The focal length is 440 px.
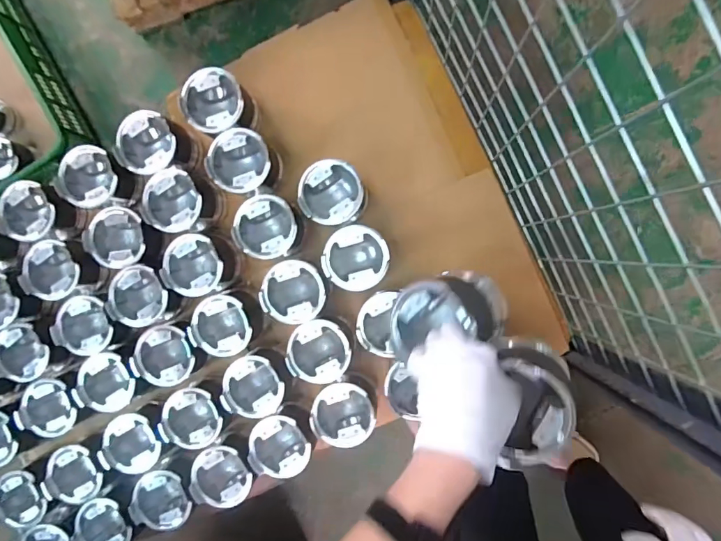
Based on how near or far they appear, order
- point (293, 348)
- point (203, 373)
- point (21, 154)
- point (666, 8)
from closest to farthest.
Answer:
point (293, 348)
point (203, 373)
point (666, 8)
point (21, 154)

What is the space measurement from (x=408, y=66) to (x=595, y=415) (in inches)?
34.86

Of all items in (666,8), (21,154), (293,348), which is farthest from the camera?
(21,154)

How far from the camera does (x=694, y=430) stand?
1.380ft

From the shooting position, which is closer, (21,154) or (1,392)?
(1,392)

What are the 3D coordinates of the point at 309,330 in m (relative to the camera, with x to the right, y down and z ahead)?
(-0.080, 0.093, 0.692)

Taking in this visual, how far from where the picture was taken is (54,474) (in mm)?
748

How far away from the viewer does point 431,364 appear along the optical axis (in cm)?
43.2

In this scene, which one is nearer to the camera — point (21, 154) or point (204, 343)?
point (204, 343)

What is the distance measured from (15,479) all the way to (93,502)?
14.8 centimetres

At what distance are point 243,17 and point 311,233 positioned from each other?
0.701 metres

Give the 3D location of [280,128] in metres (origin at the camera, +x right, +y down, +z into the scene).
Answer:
(-0.141, -0.251, 0.786)

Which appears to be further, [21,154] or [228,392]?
[21,154]

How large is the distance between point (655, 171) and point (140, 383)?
3.821ft

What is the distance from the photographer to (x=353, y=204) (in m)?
0.686

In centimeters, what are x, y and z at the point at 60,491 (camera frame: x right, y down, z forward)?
(-50.4, 37.2, 74.7)

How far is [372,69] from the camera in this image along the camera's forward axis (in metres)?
0.776

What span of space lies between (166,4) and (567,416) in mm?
1146

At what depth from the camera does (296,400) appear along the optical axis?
771 mm

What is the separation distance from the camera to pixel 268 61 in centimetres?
78.6

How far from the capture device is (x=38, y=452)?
81.7 centimetres

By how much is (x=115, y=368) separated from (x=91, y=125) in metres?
0.736

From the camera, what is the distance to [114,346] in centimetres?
75.4
